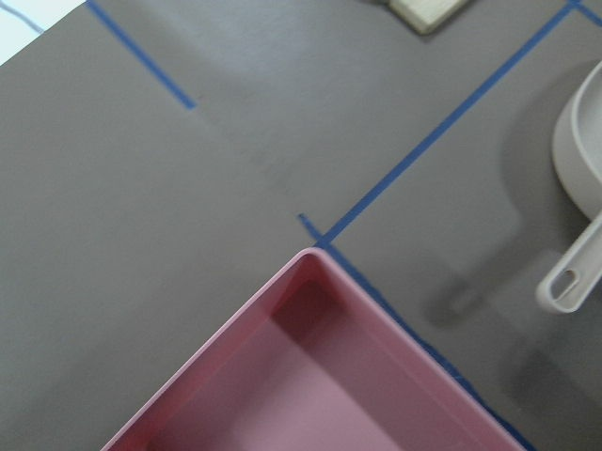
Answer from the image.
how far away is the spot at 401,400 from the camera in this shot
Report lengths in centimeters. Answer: around 40.1 centimeters
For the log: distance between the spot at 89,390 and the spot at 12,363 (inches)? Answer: around 3.2 inches
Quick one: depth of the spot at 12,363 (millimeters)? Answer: around 421 millimeters
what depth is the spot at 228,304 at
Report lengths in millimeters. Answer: around 427 millimeters
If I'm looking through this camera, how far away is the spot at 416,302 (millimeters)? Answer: around 424 millimeters
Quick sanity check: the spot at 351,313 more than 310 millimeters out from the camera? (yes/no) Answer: yes
